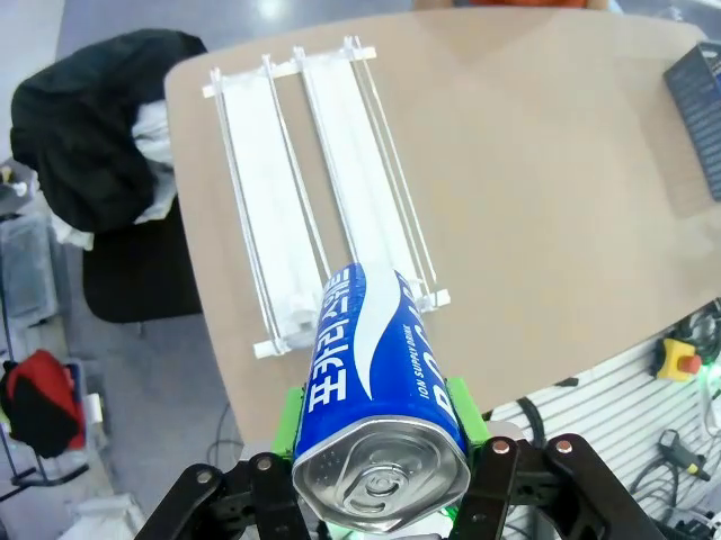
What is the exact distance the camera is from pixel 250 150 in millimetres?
490

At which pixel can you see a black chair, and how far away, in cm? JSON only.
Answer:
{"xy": [141, 270], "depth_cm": 92.9}

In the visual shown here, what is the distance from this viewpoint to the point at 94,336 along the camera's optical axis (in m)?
1.298

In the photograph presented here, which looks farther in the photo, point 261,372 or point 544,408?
point 544,408

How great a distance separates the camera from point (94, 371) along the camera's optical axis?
1.290 metres

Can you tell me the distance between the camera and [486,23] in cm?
54.0

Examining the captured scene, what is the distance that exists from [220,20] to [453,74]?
1436 mm

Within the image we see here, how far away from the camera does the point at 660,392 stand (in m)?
0.685

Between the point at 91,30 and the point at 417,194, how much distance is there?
1.981 metres

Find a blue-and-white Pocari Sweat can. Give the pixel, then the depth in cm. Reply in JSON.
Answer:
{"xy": [376, 393], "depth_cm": 10.9}

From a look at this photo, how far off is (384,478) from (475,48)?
62.5 cm

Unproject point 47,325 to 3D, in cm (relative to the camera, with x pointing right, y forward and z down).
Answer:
(-125.7, 124.5, 13.3)

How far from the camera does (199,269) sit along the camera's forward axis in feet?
1.574

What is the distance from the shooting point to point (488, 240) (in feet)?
1.700

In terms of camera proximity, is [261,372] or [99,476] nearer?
[261,372]

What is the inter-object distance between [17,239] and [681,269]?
1969 millimetres

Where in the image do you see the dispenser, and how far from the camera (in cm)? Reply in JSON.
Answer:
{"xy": [359, 169], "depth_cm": 50.1}

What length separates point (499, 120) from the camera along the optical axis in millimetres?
530

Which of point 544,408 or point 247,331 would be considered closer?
point 247,331

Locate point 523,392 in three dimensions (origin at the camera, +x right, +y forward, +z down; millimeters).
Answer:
(209, 513, 136)
